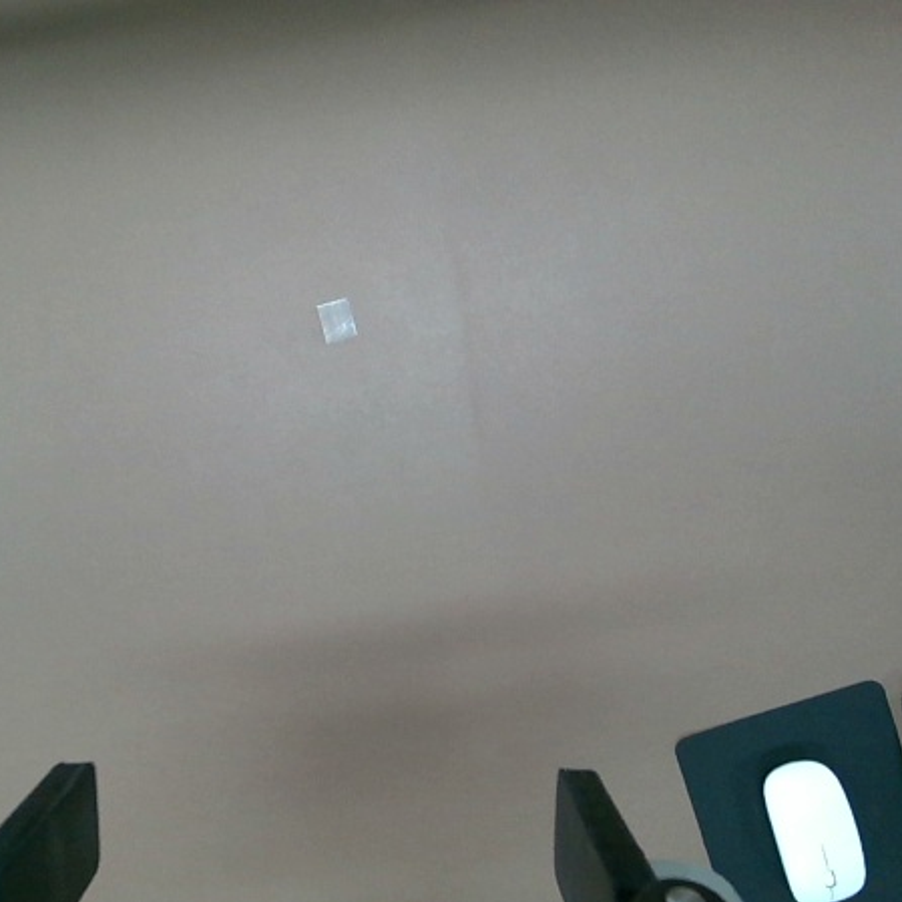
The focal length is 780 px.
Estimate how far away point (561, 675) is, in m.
0.59
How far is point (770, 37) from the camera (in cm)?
55.7
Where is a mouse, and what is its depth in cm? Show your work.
Pixel: (810, 818)
Edges: (777, 844), (853, 819)
Size in pixels = sqrt((853 - 777)**2 + (844 - 819)**2) = 80 px
Physical size ~ 5.8 cm
Depth = focal length * physical size / size in pixels = 780 * 5.8 / 80 = 56.5 cm
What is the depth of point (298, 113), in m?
0.58
